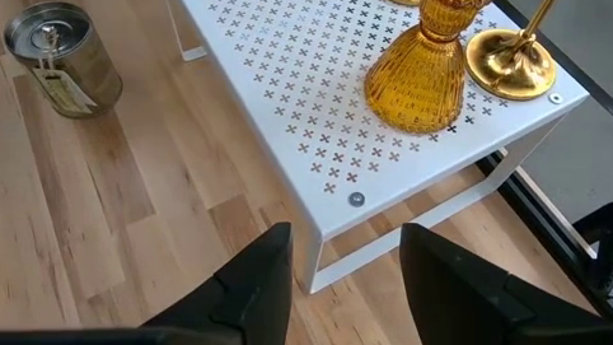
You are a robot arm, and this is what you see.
Judging by eye, the spot at pixel (252, 178) is 42.3 centimetres from the camera.
Along the optical axis, the spot at pixel (553, 52) is offset behind the spot at pixel (193, 143) by 126.9 centimetres.
The spot at pixel (73, 66) has a depth from the camera of 38.4 centimetres.
Along the camera's viewing axis, the spot at pixel (103, 161) is 42.5 centimetres out.
In camera coordinates, the spot at pixel (29, 138) has a depth of 43.3 centimetres.
The spot at pixel (204, 144) lies at roughly 44.0 centimetres from the camera.
The actual distance between the spot at pixel (553, 52) and the spot at pixel (73, 66) is close to 187.4 centimetres.
